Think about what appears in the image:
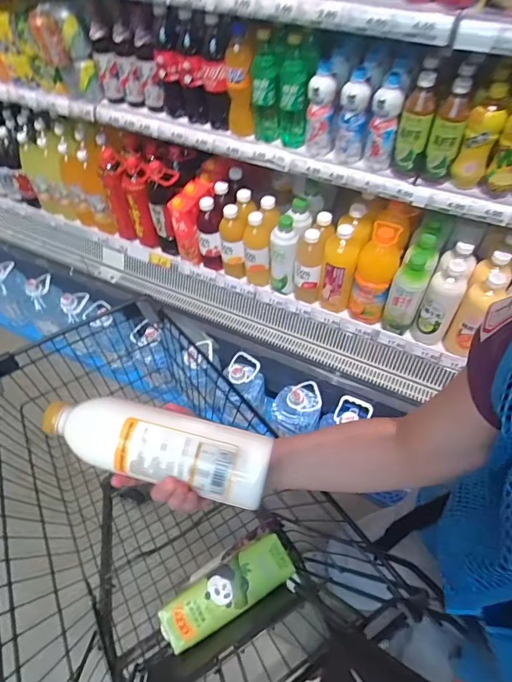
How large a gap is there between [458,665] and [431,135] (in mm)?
849

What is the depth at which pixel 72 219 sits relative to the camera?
1578 mm

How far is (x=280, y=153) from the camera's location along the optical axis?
41.59 inches

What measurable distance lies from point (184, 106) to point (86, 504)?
1002 mm

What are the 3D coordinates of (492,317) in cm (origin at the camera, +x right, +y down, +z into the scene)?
(16.5, -1.7, 30.1)

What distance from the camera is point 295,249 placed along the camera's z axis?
114.6 cm

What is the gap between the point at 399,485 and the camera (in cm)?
45.1

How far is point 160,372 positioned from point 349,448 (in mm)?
686

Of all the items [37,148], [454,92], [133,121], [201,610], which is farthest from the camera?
[37,148]

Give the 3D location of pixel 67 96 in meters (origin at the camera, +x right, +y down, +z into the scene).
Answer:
(-0.549, -0.713, 1.260)

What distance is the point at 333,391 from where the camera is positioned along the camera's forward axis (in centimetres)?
122.6

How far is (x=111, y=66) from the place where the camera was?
1.134m

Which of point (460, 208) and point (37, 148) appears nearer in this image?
point (460, 208)

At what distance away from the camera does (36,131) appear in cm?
147.8

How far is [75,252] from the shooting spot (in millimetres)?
1534

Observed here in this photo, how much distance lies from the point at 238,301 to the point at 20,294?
0.888 m

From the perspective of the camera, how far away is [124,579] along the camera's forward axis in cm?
89.1

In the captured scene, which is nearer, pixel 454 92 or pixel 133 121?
pixel 454 92

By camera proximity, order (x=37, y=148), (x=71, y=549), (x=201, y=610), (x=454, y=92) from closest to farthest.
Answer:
(x=201, y=610) → (x=454, y=92) → (x=71, y=549) → (x=37, y=148)

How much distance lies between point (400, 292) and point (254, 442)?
2.366 ft

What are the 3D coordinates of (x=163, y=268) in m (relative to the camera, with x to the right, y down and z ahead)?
(-0.313, -0.245, 1.462)

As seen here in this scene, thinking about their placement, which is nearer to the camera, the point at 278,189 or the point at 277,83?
the point at 277,83

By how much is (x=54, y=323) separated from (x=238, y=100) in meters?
1.015
